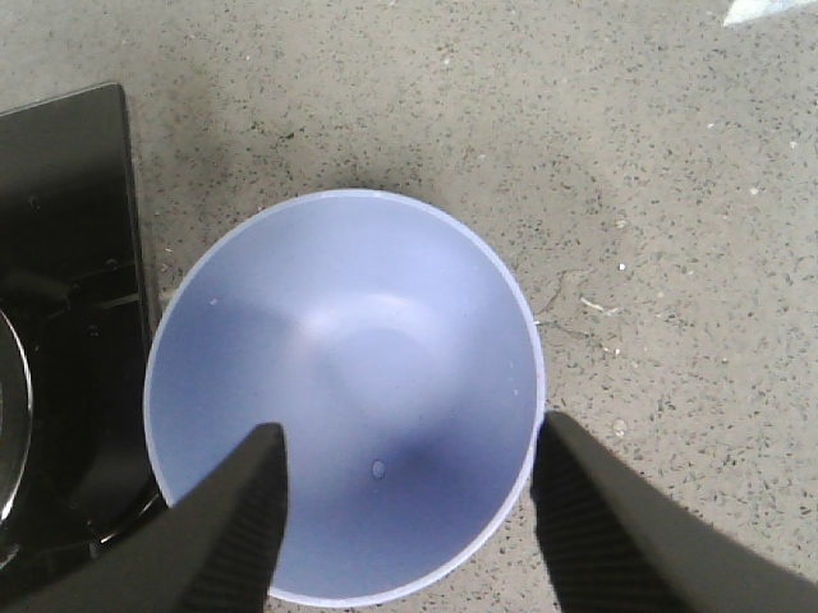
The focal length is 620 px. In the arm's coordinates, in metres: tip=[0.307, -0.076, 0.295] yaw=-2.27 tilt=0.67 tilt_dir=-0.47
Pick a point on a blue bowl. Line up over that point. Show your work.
Blue bowl: pixel (350, 318)
Going straight down, the gripper lands at: (479, 471)
Error right in the image: about -0.062 m
Error up in the image: about 0.075 m
Image right, in the arm's axes = (cos(yaw), sin(yaw)) = (cos(-2.27), sin(-2.27)) = (-0.644, -0.765)
Image up, in the arm's axes = (-sin(yaw), cos(yaw)) = (0.765, -0.644)
Move = error right * image right + error up * image up = -0.062 * (-0.644, -0.765) + 0.075 * (0.765, -0.644) = (0.097, -0.001) m
New position = tip + move = (0.307, -0.076) + (0.097, -0.001) = (0.404, -0.077) m
Length of the move = sqrt(0.097^2 + (-0.001)^2) = 0.097 m
Lined up before moving (within 0.02 m)? 0.097 >= 0.02, so no
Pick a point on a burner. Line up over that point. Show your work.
Burner: pixel (72, 287)
Going straight down, the gripper lands at: (479, 471)
Error right in the image: about -0.213 m
Error up in the image: about 0.103 m
Image right, in the arm's axes = (cos(yaw), sin(yaw)) = (cos(-2.27), sin(-2.27)) = (-0.644, -0.765)
Image up, in the arm's axes = (-sin(yaw), cos(yaw)) = (0.765, -0.644)
Move = error right * image right + error up * image up = -0.213 * (-0.644, -0.765) + 0.103 * (0.765, -0.644) = (0.216, 0.097) m
New position = tip + move = (0.307, -0.076) + (0.216, 0.097) = (0.523, 0.021) m
Length of the move = sqrt(0.216^2 + 0.097^2) = 0.237 m
Lined up before moving (within 0.02 m)? 0.237 >= 0.02, so no
